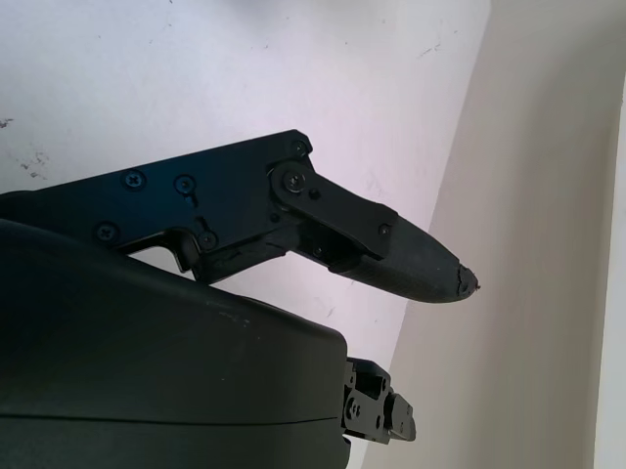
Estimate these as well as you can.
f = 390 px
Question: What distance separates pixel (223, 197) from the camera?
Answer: 7.3cm

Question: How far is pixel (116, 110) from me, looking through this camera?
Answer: 18.1cm

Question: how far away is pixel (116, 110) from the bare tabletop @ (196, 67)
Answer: 5.6cm

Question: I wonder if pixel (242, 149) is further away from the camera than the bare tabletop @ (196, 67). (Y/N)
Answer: N

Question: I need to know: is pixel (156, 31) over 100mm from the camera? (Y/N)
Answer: Y

